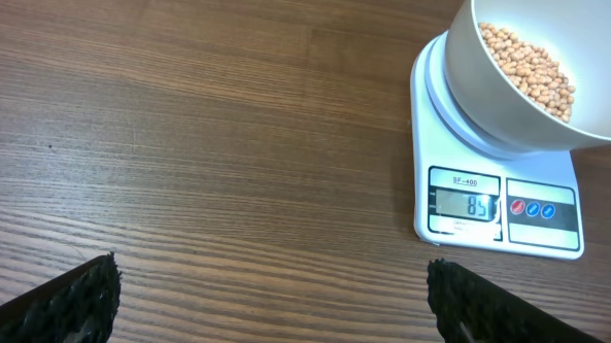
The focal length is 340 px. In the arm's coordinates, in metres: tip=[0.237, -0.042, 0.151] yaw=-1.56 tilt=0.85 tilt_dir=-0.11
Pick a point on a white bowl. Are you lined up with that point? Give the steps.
White bowl: pixel (550, 4)
Going straight down, the gripper lands at: (250, 286)
Offset right in the image ≈ 0.255 m
Offset up in the image ≈ 0.237 m
Image right, in the arm's axes = (cos(yaw), sin(yaw)) = (cos(-1.56), sin(-1.56)) = (0.011, -1.000)
Image up, in the arm's axes = (-sin(yaw), cos(yaw)) = (1.000, 0.011)
Move = offset right · image right + offset up · image up = 0.255 · (0.011, -1.000) + 0.237 · (1.000, 0.011) = (0.240, -0.252) m
Goal = tip + move = (0.237, -0.042) + (0.240, -0.252) = (0.477, -0.294) m
Length of the move = √(0.240² + (-0.252)²) = 0.348 m
Lined up (within 0.02 m)? 0.348 ≥ 0.02, so no
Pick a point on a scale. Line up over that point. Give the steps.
Scale: pixel (498, 190)
Going straight down, the gripper lands at: (250, 286)
Offset right in the image ≈ 0.207 m
Offset up in the image ≈ 0.079 m
Image right, in the arm's axes = (cos(yaw), sin(yaw)) = (cos(-1.56), sin(-1.56)) = (0.011, -1.000)
Image up, in the arm's axes = (-sin(yaw), cos(yaw)) = (1.000, 0.011)
Move = offset right · image right + offset up · image up = 0.207 · (0.011, -1.000) + 0.079 · (1.000, 0.011) = (0.081, -0.206) m
Goal = tip + move = (0.237, -0.042) + (0.081, -0.206) = (0.318, -0.248) m
Length of the move = √(0.081² + (-0.206)²) = 0.221 m
Lined up already (within 0.02 m)? 0.221 ≥ 0.02, so no
